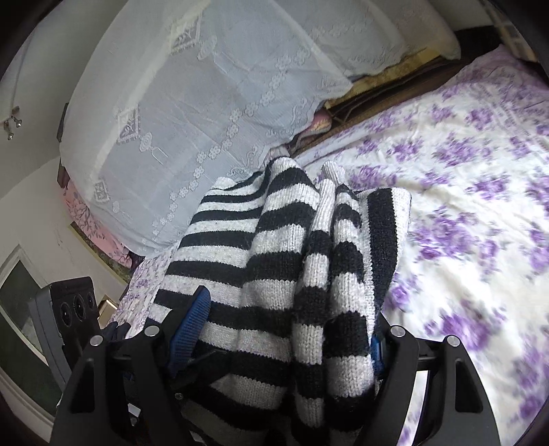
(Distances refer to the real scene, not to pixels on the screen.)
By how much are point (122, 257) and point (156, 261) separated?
74.5cm

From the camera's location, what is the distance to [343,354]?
0.204ft

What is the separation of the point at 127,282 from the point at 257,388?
2.06 meters

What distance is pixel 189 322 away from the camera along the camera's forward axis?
8.8 centimetres

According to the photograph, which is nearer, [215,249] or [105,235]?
[215,249]

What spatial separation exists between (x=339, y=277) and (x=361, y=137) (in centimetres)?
34.4

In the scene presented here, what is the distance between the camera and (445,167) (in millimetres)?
202

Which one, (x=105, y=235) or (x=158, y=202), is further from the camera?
(x=105, y=235)

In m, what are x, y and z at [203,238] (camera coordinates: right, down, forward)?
(-0.060, 0.005, 0.168)

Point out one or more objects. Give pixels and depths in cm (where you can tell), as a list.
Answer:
- flowered sheet (463,206)
- garment (281,268): 9.7 cm

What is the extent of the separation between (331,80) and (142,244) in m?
1.21

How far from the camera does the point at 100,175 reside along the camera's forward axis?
0.78 m

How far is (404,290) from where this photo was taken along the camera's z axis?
14.9 cm

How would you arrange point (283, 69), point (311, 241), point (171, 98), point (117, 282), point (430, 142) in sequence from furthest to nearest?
point (117, 282)
point (171, 98)
point (283, 69)
point (430, 142)
point (311, 241)

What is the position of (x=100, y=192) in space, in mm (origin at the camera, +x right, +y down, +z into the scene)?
(-965, -218, 842)

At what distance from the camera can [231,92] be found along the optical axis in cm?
53.5

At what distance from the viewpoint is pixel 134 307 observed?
0.73 m

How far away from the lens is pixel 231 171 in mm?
732
